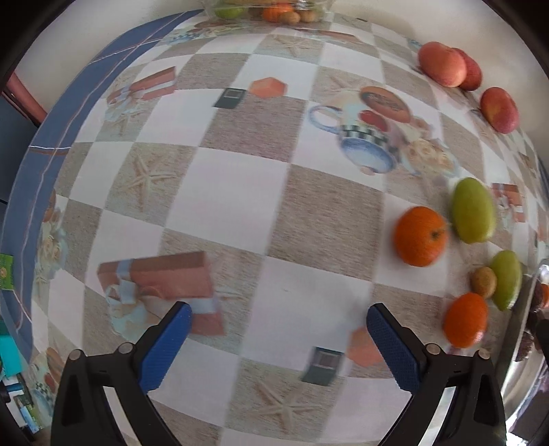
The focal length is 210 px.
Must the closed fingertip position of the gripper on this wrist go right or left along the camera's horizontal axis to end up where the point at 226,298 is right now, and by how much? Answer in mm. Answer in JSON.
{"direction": "left", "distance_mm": 29}

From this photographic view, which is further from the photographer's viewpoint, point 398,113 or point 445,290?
point 398,113

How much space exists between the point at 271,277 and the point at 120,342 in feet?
0.40

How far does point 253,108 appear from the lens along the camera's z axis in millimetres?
137

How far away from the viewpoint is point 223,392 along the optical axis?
0.342ft

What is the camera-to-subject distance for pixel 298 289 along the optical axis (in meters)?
0.12

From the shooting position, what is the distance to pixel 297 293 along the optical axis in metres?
0.12

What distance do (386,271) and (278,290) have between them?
6.9 centimetres

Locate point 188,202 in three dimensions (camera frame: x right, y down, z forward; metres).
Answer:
(-0.057, -0.025, 0.124)

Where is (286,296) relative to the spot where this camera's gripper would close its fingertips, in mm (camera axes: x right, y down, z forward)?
(5, -4, -15)

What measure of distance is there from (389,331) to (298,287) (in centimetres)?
5.6

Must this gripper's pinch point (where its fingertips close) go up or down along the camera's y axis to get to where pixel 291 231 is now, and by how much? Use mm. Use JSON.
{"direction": "up", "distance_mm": 41}

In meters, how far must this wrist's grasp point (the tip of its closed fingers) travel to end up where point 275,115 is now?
0.13

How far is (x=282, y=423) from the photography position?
101 mm

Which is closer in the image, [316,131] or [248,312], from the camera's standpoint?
[248,312]

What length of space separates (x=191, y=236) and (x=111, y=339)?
0.10 meters

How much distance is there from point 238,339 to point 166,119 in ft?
0.57

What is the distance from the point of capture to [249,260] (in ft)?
0.39

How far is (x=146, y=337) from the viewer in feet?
0.23

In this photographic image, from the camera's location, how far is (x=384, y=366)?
0.352ft

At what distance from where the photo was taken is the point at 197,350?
0.11 meters

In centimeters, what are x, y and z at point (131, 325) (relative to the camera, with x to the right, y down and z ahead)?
(-9.9, 5.7, 10.9)

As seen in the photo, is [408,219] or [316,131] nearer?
[408,219]

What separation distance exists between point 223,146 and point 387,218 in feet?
0.40

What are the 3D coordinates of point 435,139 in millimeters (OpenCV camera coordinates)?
(145, -94, 137)
